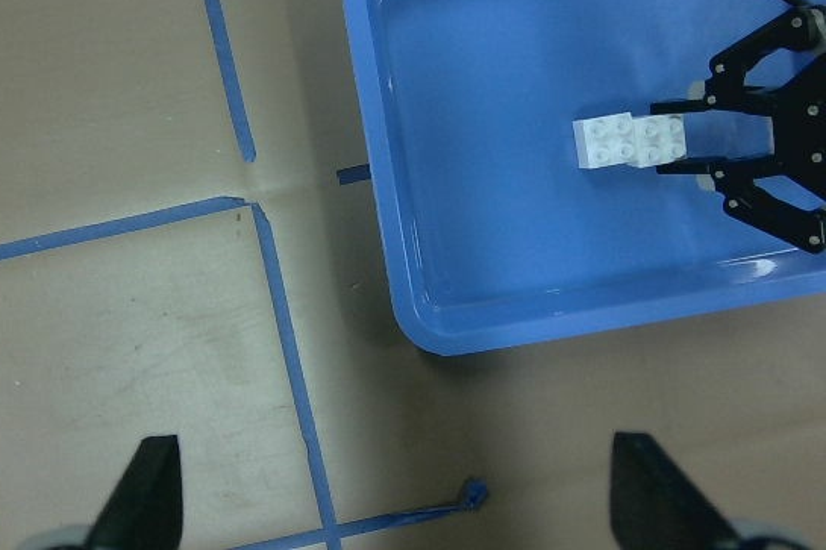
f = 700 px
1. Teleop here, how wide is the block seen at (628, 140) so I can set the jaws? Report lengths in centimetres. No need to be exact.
3
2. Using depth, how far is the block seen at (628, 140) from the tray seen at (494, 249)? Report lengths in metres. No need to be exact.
0.11
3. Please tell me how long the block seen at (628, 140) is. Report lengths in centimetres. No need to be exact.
7
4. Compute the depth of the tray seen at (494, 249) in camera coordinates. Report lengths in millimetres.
476
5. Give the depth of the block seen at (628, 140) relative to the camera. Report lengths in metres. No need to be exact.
0.45
